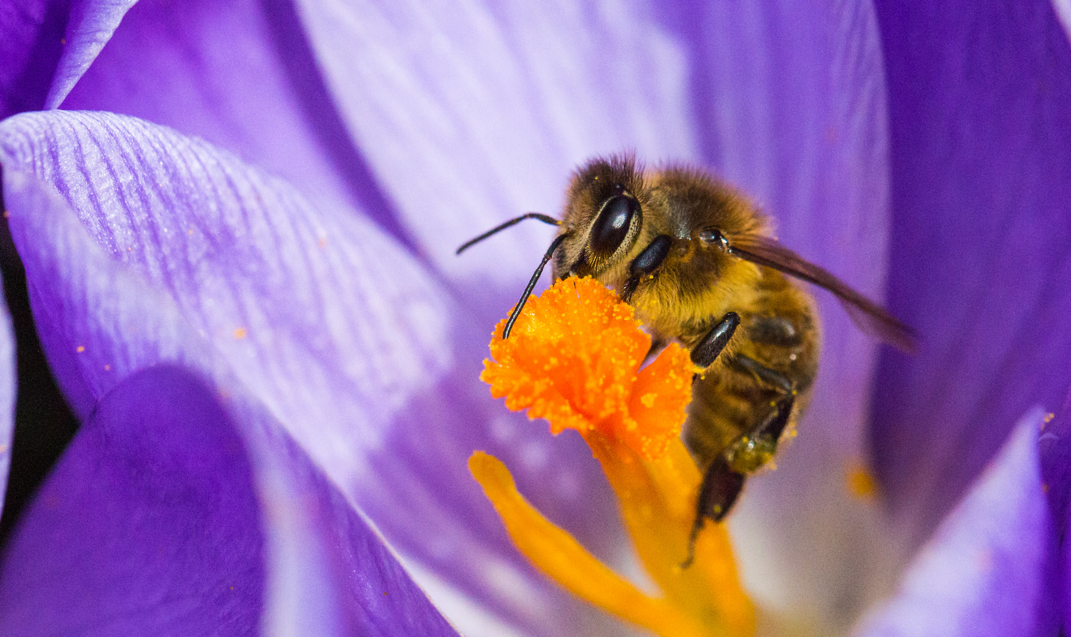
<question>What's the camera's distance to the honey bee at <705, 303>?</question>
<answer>5.4 cm</answer>
